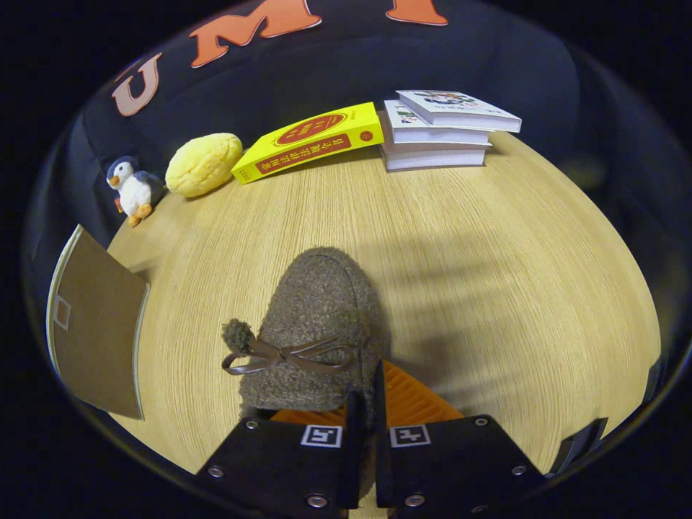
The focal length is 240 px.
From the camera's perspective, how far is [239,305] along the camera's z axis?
0.22 meters

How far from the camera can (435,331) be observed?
169mm

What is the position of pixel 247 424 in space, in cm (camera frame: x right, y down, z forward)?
(-4.0, 7.1, 6.3)

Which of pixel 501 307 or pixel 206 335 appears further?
pixel 206 335

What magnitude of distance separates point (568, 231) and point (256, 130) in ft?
2.35

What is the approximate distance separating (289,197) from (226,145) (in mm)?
214

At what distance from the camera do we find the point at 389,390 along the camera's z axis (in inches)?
3.96

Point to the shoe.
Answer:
(318, 324)

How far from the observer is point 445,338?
16.4 cm

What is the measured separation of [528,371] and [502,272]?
10.9 centimetres

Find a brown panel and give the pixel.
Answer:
[98, 324]

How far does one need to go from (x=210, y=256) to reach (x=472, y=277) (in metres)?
0.31

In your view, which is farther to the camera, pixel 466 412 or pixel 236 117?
pixel 236 117

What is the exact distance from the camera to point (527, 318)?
0.15 metres

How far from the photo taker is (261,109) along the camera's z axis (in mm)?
466

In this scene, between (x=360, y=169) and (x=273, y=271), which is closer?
(x=273, y=271)

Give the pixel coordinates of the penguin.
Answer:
(134, 189)

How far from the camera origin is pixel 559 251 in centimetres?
18.3

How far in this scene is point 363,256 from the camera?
9.07 inches

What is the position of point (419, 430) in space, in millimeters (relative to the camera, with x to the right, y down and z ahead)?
(24, 69, 59)
